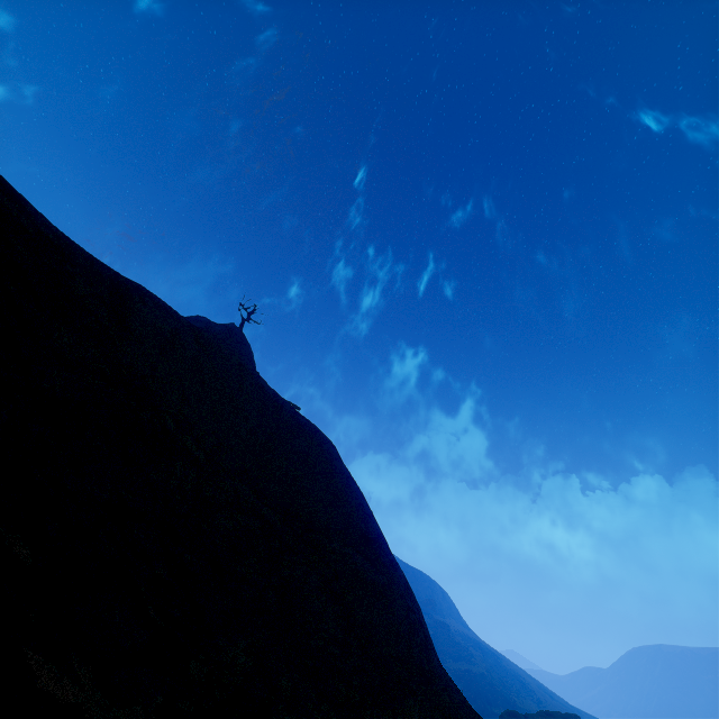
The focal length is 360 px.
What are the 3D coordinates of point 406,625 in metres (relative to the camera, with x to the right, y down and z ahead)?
(1.69, 9.63, 13.03)

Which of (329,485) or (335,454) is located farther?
(335,454)

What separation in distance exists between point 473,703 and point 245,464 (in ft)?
305

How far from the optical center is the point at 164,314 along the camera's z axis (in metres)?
12.8

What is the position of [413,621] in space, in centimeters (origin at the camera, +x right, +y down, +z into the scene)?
(207, 997, 1366)

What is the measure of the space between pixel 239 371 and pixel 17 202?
10955 millimetres

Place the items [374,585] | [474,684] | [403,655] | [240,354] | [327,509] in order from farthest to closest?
[474,684], [240,354], [327,509], [374,585], [403,655]

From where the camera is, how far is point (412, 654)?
12008mm

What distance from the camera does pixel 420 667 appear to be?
11.7m

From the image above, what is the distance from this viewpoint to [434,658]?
43.3 ft

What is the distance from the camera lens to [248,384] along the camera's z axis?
56.4ft

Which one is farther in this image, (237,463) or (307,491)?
(307,491)

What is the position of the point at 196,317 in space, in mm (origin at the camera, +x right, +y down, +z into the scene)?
(-13967, -3600, 30719)

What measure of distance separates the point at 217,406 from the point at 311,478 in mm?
5885

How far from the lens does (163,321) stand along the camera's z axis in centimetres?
1209

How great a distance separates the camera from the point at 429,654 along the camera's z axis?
1305 cm

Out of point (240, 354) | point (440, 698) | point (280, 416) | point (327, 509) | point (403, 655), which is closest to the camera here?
point (440, 698)

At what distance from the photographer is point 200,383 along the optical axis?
13.8 m

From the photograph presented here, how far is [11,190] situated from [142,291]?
5.08m

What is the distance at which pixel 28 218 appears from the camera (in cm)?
685

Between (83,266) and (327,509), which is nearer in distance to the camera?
(83,266)

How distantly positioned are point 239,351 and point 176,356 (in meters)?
14.3

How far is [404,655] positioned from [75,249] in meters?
15.0
